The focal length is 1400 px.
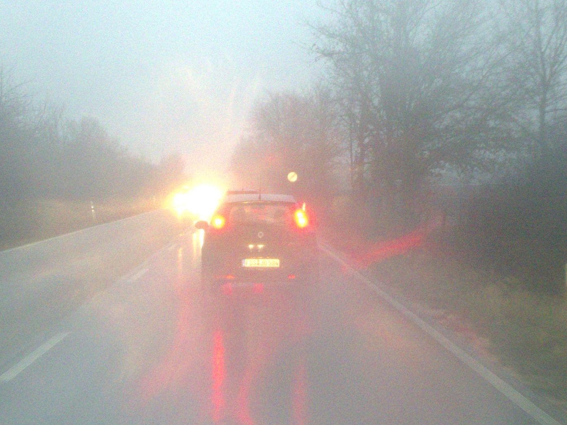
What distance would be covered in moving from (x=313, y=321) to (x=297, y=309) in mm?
264

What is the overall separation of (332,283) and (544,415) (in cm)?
896

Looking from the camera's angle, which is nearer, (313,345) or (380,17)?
(313,345)

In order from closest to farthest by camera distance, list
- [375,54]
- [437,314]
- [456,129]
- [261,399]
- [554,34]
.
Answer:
[437,314] → [261,399] → [554,34] → [456,129] → [375,54]

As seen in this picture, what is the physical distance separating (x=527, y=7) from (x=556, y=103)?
250 cm

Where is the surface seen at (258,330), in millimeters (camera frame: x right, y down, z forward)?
(-336, 1557, 18594)

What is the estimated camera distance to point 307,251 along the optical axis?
61.1ft

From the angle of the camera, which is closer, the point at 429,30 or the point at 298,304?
the point at 298,304

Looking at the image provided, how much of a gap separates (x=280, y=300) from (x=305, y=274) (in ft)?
1.56

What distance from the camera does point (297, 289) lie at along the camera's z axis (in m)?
18.6

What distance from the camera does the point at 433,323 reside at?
15959 millimetres

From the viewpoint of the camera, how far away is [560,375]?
11903mm

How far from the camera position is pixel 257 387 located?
18.6m

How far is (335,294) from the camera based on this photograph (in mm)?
18696

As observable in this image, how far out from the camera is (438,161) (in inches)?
1861

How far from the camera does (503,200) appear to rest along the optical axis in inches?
1218

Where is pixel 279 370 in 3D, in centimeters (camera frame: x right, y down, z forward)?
(-6, 209, 1867)

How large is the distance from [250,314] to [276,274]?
0.63 meters

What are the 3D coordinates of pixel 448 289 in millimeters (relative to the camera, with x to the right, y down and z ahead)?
(2252, 1047, 19135)

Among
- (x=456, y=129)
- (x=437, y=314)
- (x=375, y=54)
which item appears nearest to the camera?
(x=437, y=314)

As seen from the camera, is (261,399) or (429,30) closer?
(261,399)

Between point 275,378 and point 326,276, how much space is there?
150 cm

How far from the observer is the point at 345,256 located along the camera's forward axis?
731 inches
